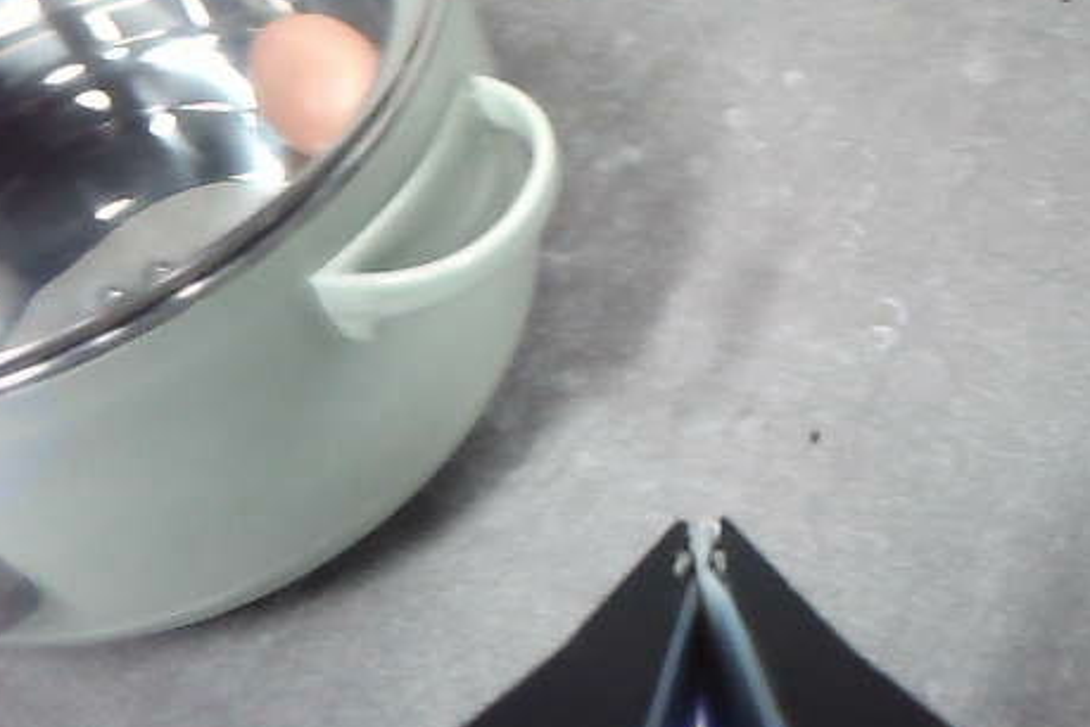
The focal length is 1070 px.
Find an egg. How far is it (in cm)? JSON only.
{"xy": [312, 60], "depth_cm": 34.2}
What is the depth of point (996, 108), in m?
0.419
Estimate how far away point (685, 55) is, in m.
0.446
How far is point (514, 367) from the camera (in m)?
0.365
